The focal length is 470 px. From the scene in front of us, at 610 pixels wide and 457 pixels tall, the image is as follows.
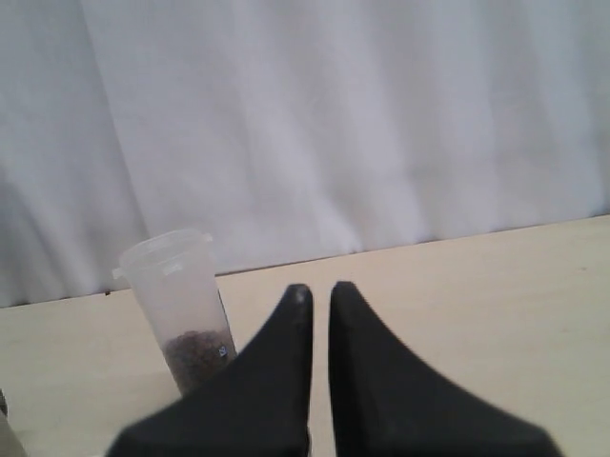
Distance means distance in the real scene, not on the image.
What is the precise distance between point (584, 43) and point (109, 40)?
0.579 m

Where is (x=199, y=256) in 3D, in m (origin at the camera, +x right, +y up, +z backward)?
(-0.091, -0.040, -0.411)

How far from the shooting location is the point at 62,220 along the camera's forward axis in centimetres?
72.0

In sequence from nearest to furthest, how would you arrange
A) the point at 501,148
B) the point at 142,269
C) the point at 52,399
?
1. the point at 142,269
2. the point at 52,399
3. the point at 501,148

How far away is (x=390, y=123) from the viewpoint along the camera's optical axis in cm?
61.3

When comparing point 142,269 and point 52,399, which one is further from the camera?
point 52,399

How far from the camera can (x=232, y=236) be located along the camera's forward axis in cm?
70.9

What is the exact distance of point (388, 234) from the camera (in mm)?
681

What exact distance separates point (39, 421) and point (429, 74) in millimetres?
593

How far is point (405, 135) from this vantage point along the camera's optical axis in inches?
24.32

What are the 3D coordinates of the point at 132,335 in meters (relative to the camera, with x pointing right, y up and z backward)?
(-0.229, -0.166, -0.631)

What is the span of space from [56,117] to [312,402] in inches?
20.45

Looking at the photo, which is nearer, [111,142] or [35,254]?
[111,142]

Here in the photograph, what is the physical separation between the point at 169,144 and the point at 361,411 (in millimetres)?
637

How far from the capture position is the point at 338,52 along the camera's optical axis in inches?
23.05

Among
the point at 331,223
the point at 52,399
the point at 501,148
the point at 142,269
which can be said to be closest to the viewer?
the point at 142,269

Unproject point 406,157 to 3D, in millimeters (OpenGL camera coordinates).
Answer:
(137, 71, -630)

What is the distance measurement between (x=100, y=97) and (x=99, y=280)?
29.9 centimetres

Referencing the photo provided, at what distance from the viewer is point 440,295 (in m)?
0.542

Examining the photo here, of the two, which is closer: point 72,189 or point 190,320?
point 190,320

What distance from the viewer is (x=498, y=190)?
0.634 meters

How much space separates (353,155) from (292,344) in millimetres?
565

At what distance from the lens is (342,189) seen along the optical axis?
0.659 m
